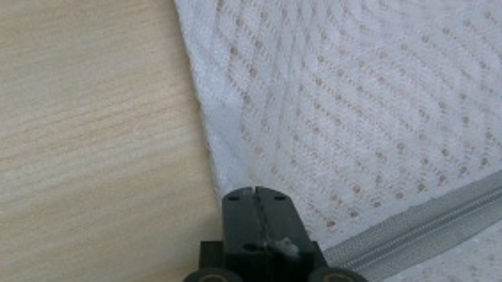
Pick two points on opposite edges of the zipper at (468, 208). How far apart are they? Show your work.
Actual size ≈ 1.9 cm
Edges: (459, 187), (479, 231)
Apparent size = √((479 − 459)² + (231 − 187)²) = 48 px
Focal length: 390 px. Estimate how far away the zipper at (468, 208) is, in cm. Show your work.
Distance = focal length × actual size ÷ apparent size = 390 × 1.9 ÷ 48 = 15.4 cm
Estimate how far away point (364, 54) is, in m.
0.140
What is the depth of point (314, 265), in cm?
8.0
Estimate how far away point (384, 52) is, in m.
0.142
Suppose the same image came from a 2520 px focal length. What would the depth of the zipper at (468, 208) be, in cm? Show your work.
Distance = focal length × actual size ÷ apparent size = 2520 × 1.9 ÷ 48 = 99.8 cm
